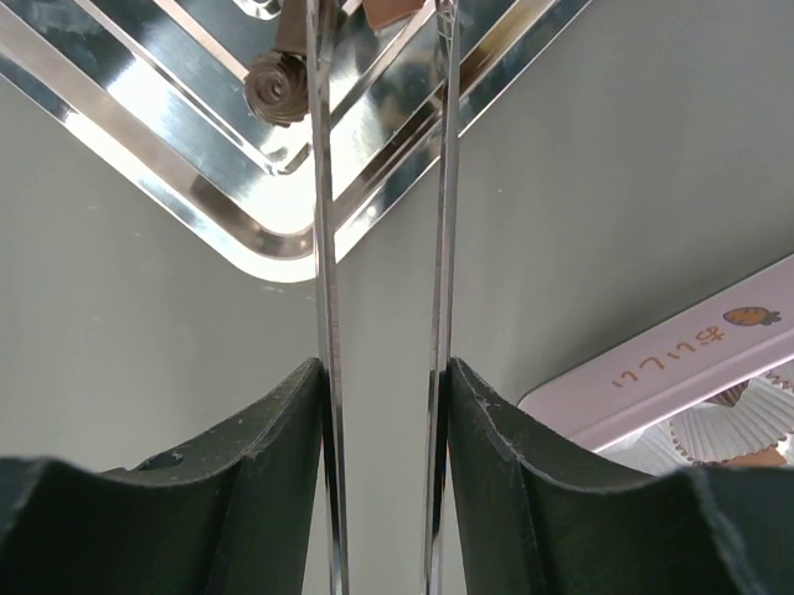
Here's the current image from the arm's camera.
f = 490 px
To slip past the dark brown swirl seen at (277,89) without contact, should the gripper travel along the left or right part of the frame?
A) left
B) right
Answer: B) right
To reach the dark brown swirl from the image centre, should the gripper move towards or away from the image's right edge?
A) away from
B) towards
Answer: A) away from
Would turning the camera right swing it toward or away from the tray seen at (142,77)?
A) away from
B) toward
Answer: A) away from
